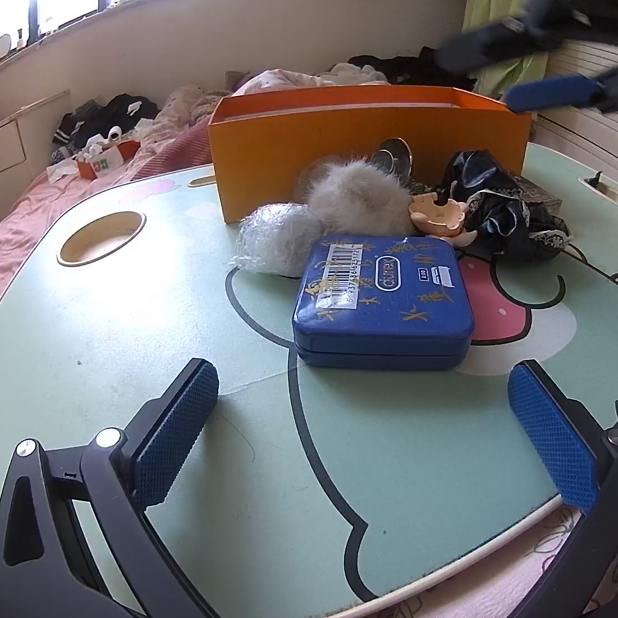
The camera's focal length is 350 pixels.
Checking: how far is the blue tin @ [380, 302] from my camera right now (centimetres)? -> About 12.4 cm from the camera.
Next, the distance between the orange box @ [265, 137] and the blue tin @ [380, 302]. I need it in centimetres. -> approx 12.6 cm
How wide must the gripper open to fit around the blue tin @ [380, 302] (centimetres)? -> 6.4 cm or so.
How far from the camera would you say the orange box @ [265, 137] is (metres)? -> Looks like 0.189 m.
